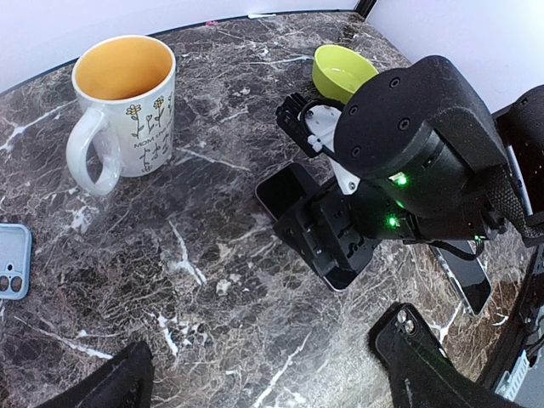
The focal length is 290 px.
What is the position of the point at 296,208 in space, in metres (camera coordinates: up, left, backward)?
(-0.003, -0.024, -0.225)

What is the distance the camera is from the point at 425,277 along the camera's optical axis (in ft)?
1.096

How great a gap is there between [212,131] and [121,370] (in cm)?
29.9

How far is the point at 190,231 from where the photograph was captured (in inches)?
11.08

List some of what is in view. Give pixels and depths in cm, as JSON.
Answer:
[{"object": "green bowl", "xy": [342, 70], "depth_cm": 42.6}, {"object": "blue case", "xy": [13, 259], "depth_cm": 21.1}, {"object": "mug", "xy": [128, 102], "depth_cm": 18.6}]

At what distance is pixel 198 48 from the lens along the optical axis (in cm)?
39.2

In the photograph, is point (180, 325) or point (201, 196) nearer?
point (180, 325)

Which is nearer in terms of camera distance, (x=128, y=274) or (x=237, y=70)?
(x=128, y=274)

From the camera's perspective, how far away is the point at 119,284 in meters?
0.242

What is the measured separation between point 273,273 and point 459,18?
0.685 meters

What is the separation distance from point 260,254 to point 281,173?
0.317ft

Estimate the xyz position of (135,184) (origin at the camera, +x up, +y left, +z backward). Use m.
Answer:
(0.021, 0.135, -0.285)

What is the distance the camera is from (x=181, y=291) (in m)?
0.256

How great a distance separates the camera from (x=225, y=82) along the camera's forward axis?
0.375m

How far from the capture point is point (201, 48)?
394mm

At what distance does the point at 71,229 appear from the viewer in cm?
24.7

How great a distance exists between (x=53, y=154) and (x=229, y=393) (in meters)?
0.313

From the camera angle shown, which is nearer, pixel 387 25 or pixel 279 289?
pixel 279 289
